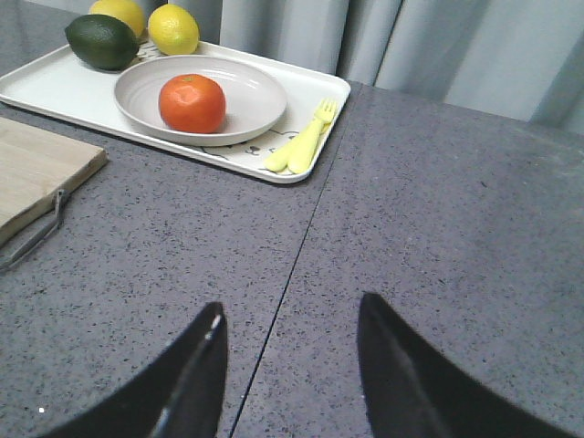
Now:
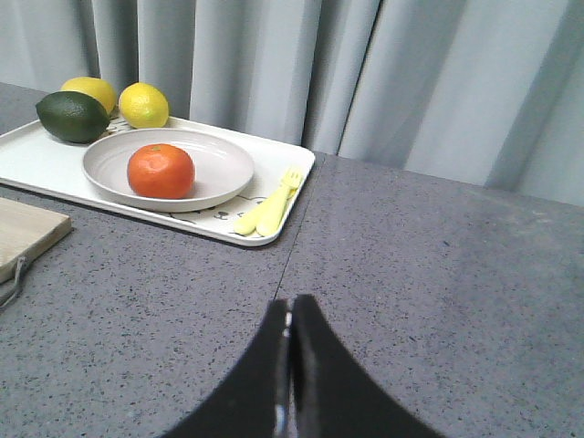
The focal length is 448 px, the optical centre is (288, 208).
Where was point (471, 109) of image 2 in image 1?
[524, 37]
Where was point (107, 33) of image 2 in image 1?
out of view
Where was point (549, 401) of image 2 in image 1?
[576, 348]
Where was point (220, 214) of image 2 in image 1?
[251, 149]
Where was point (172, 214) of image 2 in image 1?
[203, 149]
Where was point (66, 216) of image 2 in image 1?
[100, 148]
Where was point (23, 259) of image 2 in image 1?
[62, 192]
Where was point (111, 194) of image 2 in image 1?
[144, 127]
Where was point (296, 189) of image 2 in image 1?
[329, 123]
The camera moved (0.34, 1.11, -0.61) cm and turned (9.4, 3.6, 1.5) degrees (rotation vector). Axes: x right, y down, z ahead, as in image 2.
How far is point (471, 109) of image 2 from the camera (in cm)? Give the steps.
Match in image 1: (524, 37)
Lens distortion: small
Without the rotation = (524, 37) rotated by (-9.4, -3.6, -1.5) degrees = (476, 115)
Shift in y = 115 - 109 = 6 px, too small to triangulate
Depth ~ 65.1 cm
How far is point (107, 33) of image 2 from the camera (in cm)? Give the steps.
Match in image 1: out of view, so can't triangulate
Depth ~ 69.8 cm
